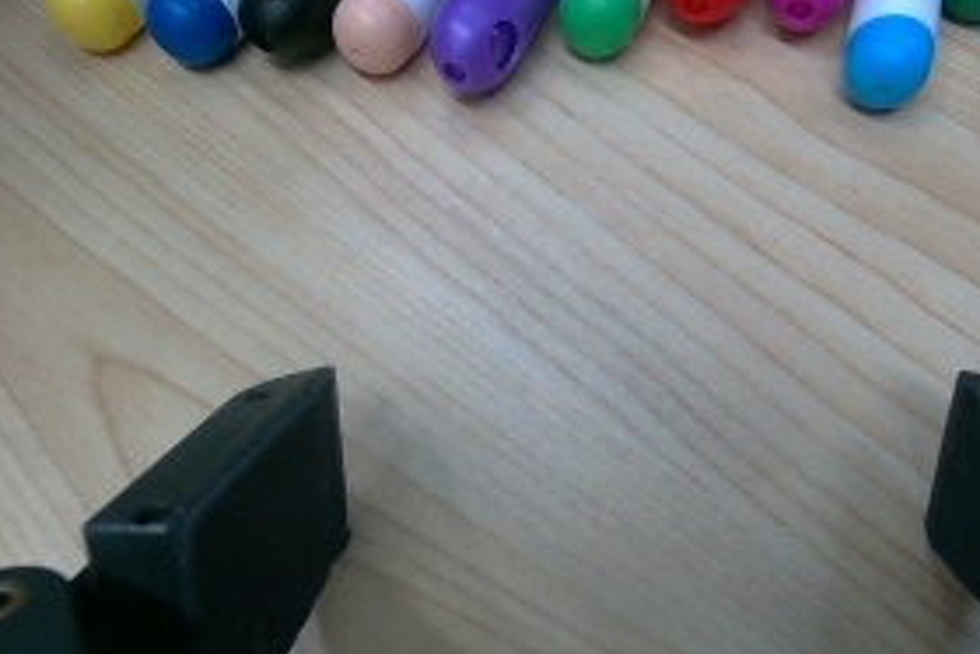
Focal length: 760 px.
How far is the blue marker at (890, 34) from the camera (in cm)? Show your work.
True size ≈ 1.4 cm
Edge pixels: (851, 29), (934, 40)
Size in pixels = √((934 - 851)² + (40 - 29)²) = 84 px
Depth = focal length × true size / size in pixels = 760 × 1.4 / 84 = 12.7 cm
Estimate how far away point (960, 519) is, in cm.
8.4
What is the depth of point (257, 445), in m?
0.07
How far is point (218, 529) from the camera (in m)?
0.06
